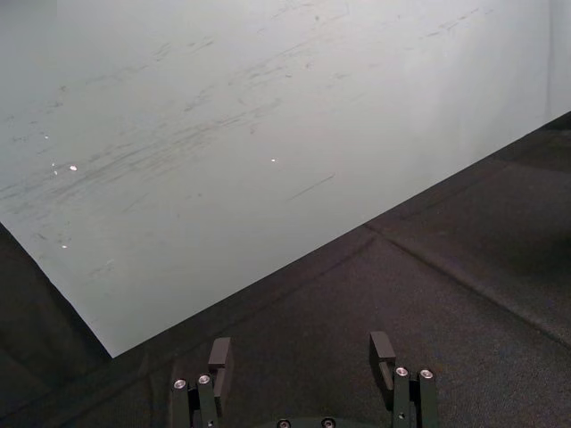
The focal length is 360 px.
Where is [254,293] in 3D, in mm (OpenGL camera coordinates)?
(-54, -128, -570)

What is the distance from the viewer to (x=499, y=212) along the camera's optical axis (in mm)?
494

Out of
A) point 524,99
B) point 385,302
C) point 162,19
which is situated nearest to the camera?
point 385,302

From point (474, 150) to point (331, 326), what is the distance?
56.1cm

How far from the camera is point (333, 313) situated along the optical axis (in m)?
0.46

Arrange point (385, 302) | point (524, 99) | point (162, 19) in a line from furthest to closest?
point (524, 99)
point (162, 19)
point (385, 302)

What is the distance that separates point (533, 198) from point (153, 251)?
63.8cm

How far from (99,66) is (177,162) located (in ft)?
0.69

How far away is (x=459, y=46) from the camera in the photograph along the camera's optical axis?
68.3cm

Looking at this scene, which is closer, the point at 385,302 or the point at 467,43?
the point at 385,302

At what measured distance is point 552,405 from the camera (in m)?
0.23

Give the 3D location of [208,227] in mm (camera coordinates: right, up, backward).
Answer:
(-156, -27, -689)

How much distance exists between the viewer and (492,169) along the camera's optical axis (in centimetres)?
61.3

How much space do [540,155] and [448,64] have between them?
9.71 inches

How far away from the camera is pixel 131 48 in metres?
0.61

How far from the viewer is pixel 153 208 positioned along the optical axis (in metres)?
0.67

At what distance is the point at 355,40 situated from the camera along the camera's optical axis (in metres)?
0.64

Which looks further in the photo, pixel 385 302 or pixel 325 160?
pixel 325 160

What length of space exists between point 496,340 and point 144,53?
66.1cm

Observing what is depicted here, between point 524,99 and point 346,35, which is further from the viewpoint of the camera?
point 524,99

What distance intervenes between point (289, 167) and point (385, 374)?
0.56m

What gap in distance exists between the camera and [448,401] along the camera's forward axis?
0.28 m

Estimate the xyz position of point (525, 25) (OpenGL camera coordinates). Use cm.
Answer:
(47.9, 38.2, -70.8)
